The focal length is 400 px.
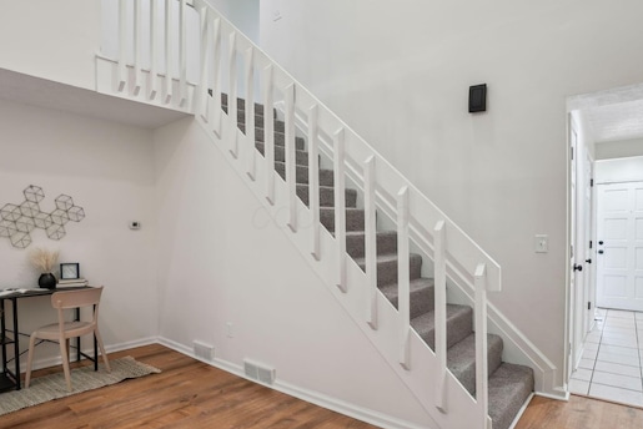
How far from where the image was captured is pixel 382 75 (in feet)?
12.1

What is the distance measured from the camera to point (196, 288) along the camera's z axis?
387 centimetres

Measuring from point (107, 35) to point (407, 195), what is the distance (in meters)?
4.19

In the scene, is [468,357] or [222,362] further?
[222,362]

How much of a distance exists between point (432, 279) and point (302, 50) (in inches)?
112

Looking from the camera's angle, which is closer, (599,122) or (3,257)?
(3,257)

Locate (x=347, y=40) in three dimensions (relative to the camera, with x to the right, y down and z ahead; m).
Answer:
(0.26, -1.73, 4.02)

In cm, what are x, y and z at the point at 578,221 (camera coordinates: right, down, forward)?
(233, 6, 360)

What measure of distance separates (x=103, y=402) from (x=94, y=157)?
231cm

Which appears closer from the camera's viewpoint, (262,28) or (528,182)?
(528,182)

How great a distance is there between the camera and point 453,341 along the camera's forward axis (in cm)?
281

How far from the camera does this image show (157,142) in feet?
14.4

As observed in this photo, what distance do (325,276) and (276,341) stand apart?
2.49ft

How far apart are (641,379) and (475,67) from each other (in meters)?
2.83

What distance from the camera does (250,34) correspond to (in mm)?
6308

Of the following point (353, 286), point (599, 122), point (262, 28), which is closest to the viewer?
point (353, 286)

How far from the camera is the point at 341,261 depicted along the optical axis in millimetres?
2590

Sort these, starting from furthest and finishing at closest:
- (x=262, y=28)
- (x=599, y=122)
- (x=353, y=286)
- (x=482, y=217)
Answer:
(x=262, y=28), (x=599, y=122), (x=482, y=217), (x=353, y=286)

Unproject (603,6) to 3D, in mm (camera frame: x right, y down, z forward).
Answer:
(1831, -1347, 2586)

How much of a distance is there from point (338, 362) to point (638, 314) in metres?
5.40

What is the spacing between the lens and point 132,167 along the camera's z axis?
4315 millimetres

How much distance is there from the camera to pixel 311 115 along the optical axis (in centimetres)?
272

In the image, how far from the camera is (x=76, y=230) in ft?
12.8
